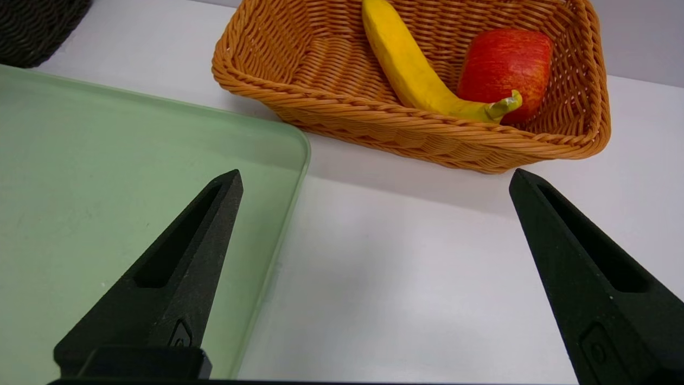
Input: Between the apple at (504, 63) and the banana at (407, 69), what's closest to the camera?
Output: The apple
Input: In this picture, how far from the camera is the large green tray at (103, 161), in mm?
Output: Around 318 mm
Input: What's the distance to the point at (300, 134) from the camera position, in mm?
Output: Around 322 mm
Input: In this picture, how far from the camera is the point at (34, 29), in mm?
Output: Around 359 mm
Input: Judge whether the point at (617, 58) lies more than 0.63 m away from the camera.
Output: Nope
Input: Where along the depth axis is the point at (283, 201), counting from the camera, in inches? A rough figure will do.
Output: Around 12 in
